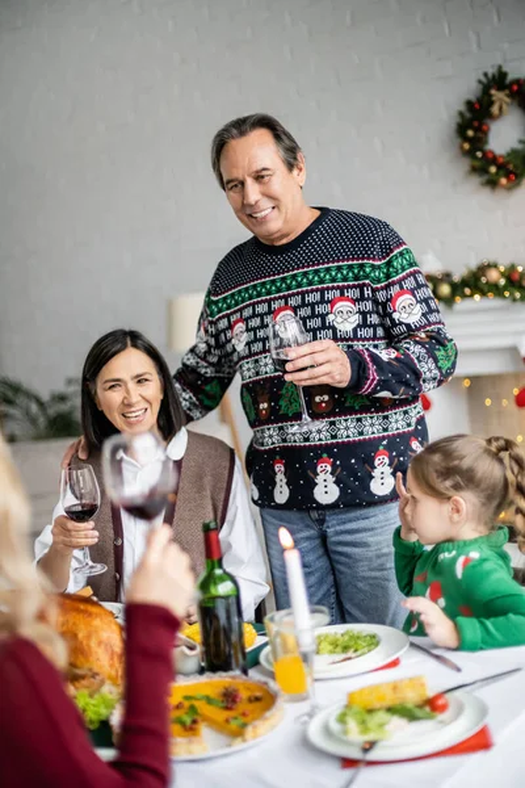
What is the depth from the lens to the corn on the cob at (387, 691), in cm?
123.0
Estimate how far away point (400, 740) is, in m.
1.119
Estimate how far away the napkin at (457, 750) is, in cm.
110.6
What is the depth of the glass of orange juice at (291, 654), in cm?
128.7
